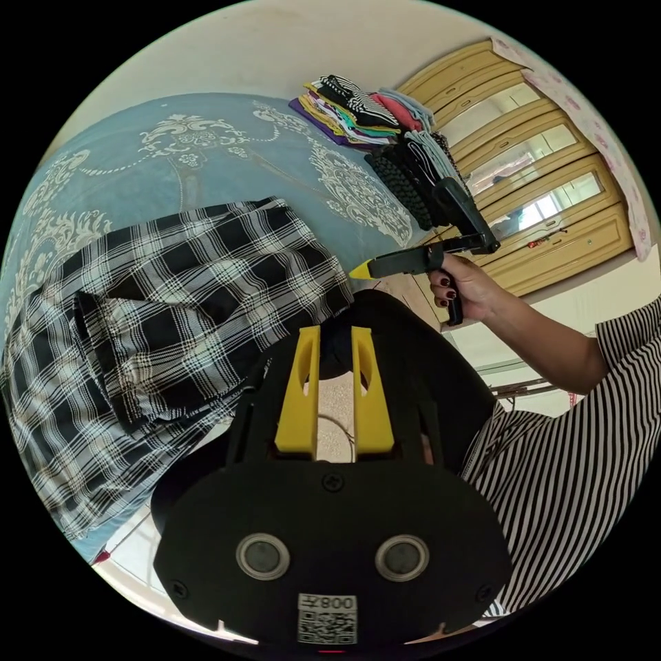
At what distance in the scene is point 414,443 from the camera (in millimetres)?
61

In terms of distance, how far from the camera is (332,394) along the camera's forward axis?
1047 mm

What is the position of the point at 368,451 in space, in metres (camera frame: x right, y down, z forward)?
(0.012, 0.041, 0.061)

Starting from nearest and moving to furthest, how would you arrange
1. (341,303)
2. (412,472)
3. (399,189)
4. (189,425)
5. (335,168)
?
(412,472) → (189,425) → (341,303) → (335,168) → (399,189)

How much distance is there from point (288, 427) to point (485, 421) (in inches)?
12.58

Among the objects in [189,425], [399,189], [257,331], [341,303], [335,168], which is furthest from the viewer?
[399,189]

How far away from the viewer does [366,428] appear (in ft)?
0.222

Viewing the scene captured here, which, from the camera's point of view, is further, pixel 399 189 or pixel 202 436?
pixel 399 189

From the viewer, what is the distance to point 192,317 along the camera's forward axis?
191 mm

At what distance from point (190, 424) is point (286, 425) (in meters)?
0.183

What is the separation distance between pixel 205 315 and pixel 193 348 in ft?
0.138

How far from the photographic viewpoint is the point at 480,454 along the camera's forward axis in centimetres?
19.9

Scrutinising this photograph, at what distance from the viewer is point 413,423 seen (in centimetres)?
6.8

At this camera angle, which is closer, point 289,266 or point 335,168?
point 289,266

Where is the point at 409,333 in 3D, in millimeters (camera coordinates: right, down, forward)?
(121, -6, 303)

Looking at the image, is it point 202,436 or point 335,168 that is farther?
point 335,168

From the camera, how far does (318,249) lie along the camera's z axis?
313 mm

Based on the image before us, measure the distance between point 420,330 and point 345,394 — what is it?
2.829ft

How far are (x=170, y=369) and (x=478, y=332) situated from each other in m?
2.306

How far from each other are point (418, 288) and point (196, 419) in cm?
209.0

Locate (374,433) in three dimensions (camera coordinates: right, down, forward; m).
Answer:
(0.015, 0.036, 0.066)

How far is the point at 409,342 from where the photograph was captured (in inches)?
11.62

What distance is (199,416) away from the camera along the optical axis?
174mm
